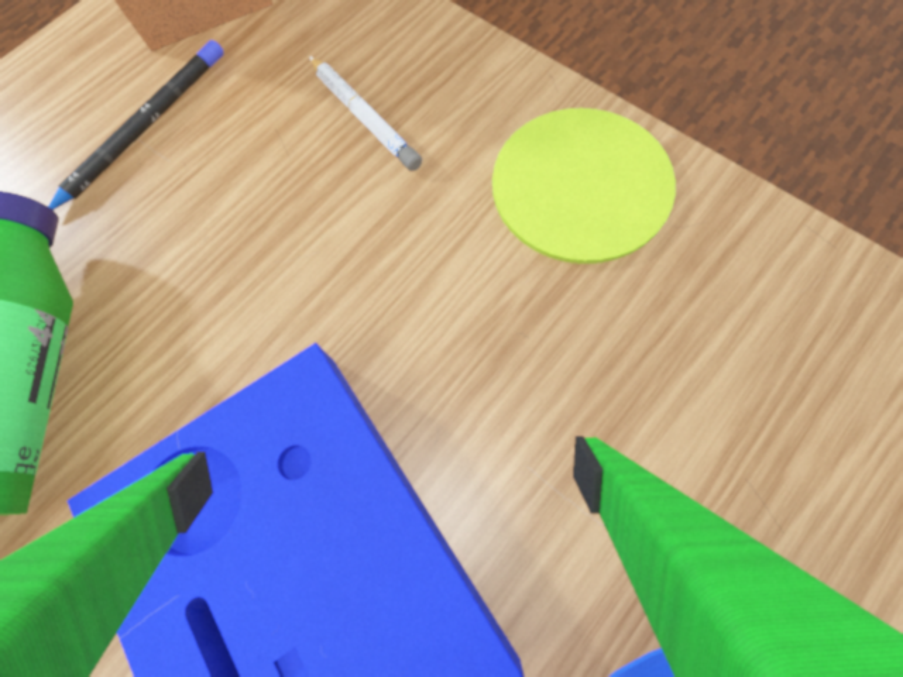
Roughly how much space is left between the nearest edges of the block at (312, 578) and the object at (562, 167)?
104 millimetres.
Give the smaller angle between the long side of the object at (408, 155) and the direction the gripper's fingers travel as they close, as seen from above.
53 deg.
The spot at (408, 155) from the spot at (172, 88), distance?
142 millimetres.
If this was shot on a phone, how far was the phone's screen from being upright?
71 deg.
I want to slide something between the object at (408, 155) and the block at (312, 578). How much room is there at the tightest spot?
103 millimetres.
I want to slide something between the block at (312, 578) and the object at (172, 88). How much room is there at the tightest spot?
153 millimetres.
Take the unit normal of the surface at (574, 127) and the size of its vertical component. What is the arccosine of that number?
0 deg.
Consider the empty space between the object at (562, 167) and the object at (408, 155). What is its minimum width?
37 millimetres.
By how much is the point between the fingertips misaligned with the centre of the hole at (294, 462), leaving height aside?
50 millimetres.
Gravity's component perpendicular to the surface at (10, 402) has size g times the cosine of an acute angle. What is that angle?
76 deg.
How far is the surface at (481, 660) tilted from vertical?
90 deg.
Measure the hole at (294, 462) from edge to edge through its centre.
13 millimetres.
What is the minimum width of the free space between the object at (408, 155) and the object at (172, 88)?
52 millimetres.
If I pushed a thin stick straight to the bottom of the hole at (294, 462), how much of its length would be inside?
6 millimetres.
